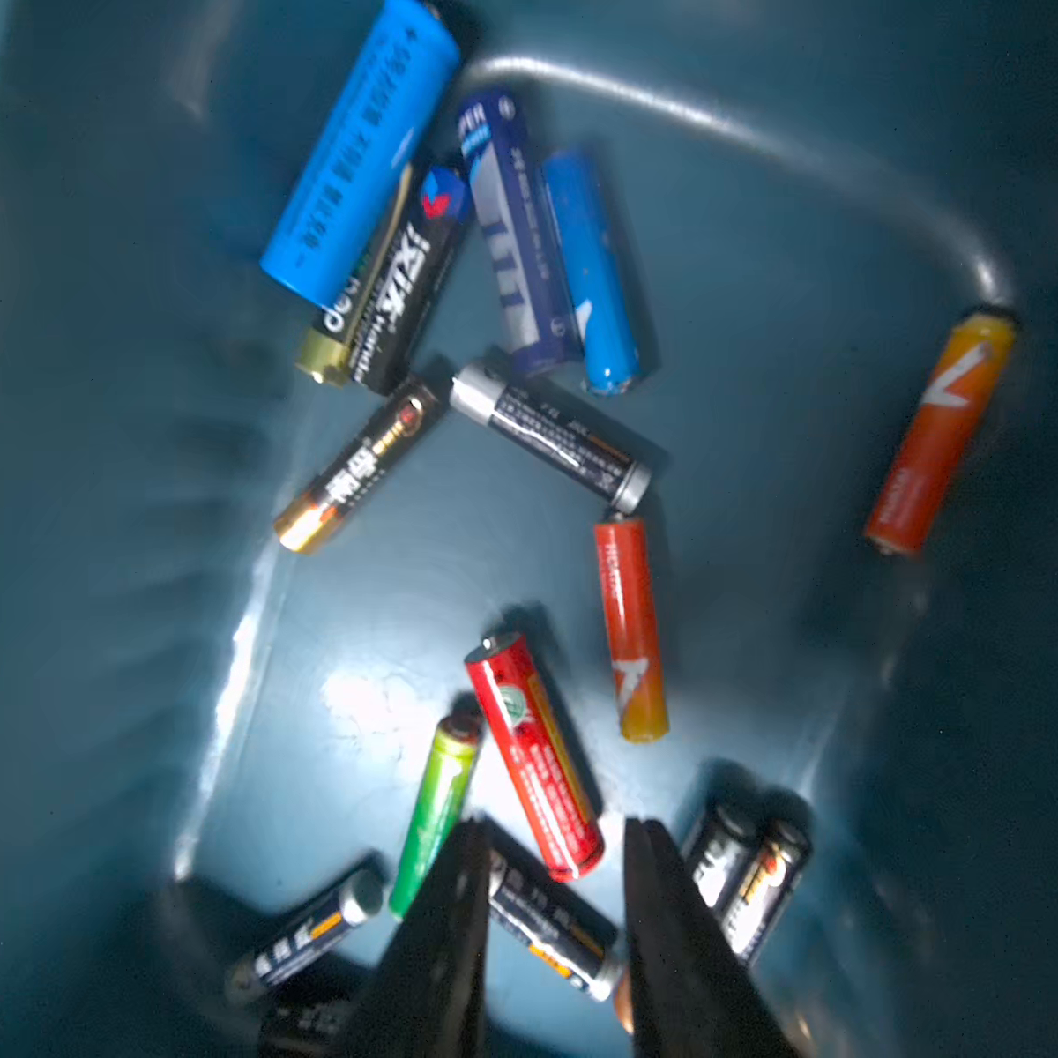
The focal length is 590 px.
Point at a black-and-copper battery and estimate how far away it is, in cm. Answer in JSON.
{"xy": [315, 516], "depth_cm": 12.3}
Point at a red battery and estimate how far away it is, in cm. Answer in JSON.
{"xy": [515, 703], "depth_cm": 12.0}
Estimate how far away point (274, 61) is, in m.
0.091
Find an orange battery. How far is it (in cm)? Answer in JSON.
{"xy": [985, 336], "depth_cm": 11.0}
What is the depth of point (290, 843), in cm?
14.1
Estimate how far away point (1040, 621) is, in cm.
9.9
